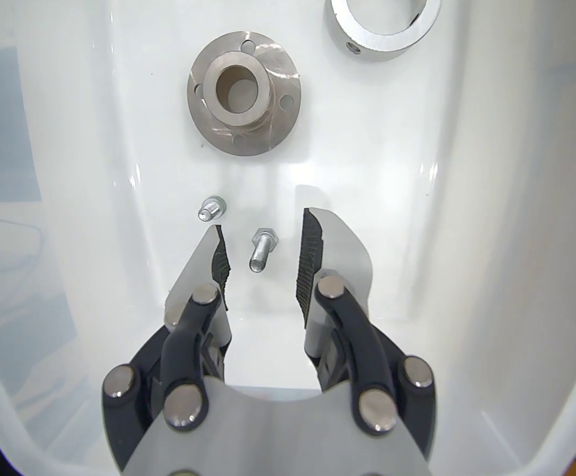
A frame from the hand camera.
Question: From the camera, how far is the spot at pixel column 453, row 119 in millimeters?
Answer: 131 mm

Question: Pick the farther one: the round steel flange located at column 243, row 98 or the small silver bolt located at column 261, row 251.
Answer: the small silver bolt

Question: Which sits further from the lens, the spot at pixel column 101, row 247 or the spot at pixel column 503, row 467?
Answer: the spot at pixel column 101, row 247

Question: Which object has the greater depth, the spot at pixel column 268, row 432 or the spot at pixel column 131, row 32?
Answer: the spot at pixel column 131, row 32

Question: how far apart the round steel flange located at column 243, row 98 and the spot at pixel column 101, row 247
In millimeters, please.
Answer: 126 mm

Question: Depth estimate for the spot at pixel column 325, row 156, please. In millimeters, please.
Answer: 139 mm

